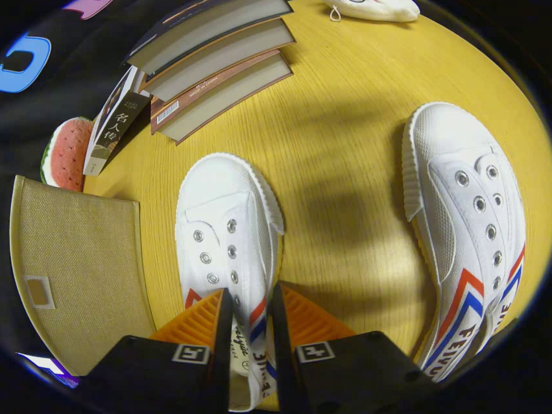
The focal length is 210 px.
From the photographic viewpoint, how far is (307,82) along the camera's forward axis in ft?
0.61

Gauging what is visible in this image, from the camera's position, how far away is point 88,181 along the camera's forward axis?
370 mm

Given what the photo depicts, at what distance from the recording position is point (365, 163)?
0.15 meters

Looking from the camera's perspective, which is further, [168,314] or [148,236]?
[148,236]

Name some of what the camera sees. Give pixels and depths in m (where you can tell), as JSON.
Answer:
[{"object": "yellow wooden table", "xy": [345, 127], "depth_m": 0.164}, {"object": "watermelon-slice toy", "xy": [65, 153]}, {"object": "beige fabric storage box", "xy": [80, 269], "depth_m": 0.140}]

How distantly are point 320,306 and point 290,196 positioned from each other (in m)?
0.10

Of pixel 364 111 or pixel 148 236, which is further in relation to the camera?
pixel 148 236

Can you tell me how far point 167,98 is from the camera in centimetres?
19.0

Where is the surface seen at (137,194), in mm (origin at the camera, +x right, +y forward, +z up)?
(-199, 261, 20)

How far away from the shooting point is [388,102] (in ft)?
0.49

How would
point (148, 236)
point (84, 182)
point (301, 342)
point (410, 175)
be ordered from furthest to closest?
point (84, 182)
point (148, 236)
point (410, 175)
point (301, 342)

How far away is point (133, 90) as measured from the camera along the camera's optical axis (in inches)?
7.54

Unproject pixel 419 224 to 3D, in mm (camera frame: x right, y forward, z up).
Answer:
(89, 110, -12)

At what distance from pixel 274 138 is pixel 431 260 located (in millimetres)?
171

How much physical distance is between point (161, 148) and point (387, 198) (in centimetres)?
27.8

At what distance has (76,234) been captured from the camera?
0.15 meters

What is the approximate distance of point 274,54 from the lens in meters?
0.16

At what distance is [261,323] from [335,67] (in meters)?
0.27
